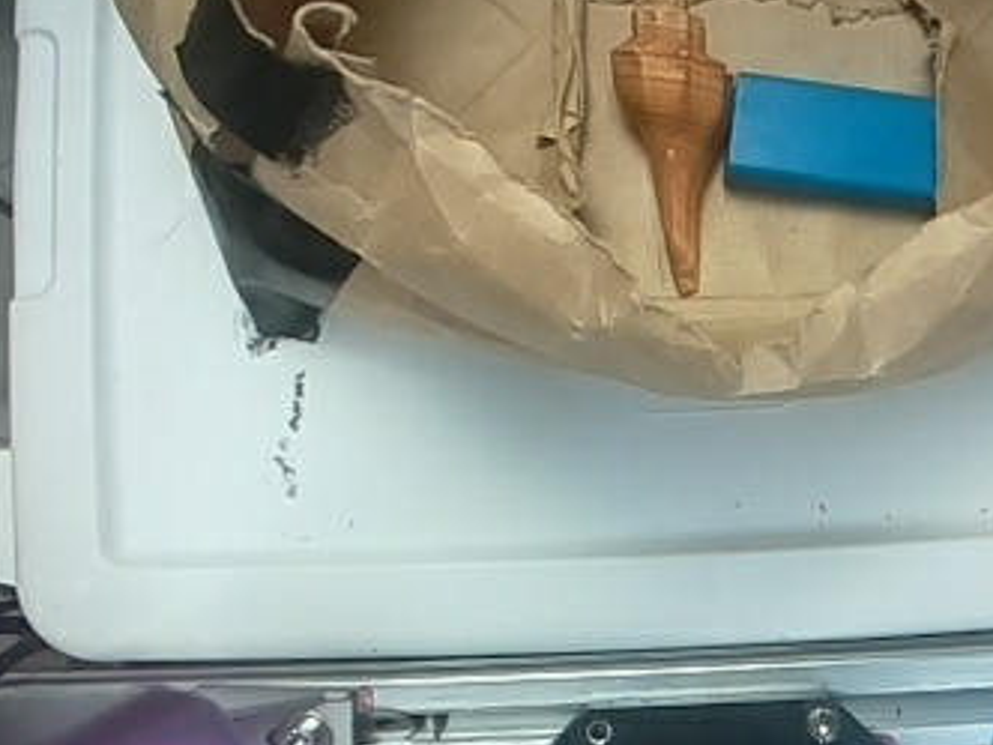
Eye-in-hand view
**which direction does the orange seashell at column 668, row 115 need to be dragged to reach the blue block at column 832, row 139, right or left?**
right

**Say right or left: which way should the white lid at column 698, row 507 move to be centred horizontally in this photo?**
left

**Is the blue block at column 832, row 139 narrow enough for fingers limited to a 7.2 cm opening? Answer yes or no.**
yes

**To get to the blue block at column 832, row 139, does the white lid at column 698, row 507 need to travel up or down in the frame?**
up

**Vertically in the frame, which direction is the white lid at column 698, row 507 from the orange seashell at column 668, row 115: down or up?**
down

